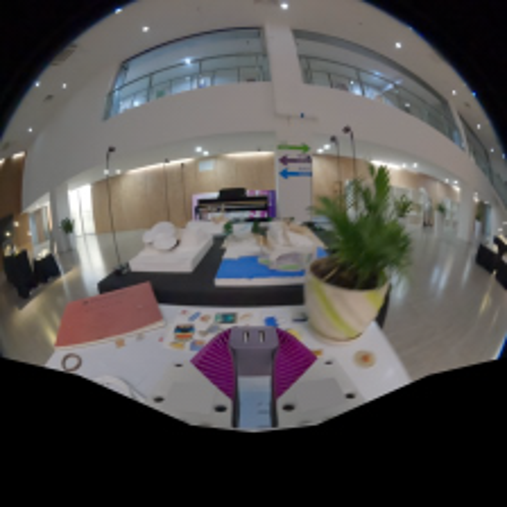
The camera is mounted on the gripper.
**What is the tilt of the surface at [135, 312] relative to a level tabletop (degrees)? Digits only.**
1

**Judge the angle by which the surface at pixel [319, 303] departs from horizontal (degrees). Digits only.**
86

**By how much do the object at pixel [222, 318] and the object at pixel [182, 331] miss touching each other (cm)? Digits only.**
5.9

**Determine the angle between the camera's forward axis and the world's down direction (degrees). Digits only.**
71

